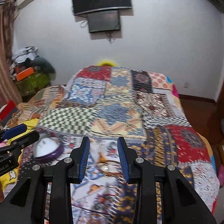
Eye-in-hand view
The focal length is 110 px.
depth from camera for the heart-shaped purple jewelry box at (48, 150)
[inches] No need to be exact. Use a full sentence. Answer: The estimated depth of the heart-shaped purple jewelry box at (48, 150) from the camera is 10 in.
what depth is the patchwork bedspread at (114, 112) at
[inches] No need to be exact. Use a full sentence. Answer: The patchwork bedspread at (114, 112) sits 15 in from the camera.
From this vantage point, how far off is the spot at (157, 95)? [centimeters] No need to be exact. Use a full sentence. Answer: The spot at (157, 95) appears at a camera distance of 63 cm.
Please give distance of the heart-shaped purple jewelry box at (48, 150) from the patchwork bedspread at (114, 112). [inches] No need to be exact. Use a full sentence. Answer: The real-world distance between the heart-shaped purple jewelry box at (48, 150) and the patchwork bedspread at (114, 112) is approximately 10 in.
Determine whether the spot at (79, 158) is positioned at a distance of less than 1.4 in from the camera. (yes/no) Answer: No.
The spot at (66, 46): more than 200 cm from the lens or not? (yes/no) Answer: No.
